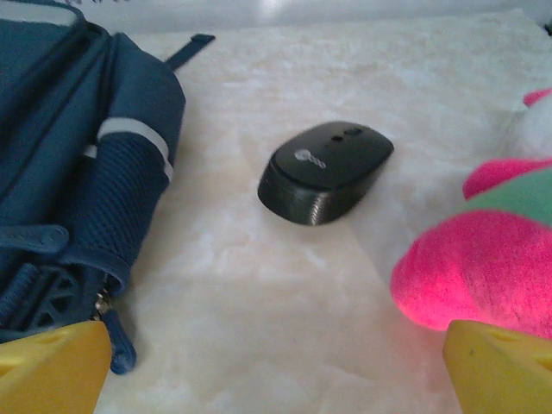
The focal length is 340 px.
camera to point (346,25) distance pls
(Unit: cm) about 38.8cm
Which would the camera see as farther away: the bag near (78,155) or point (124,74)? point (124,74)
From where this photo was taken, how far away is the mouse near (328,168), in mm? about 193mm
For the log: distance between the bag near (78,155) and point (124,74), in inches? about 2.8in
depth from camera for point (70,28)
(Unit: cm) about 22.8cm
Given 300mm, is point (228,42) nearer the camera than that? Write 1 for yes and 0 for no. 0
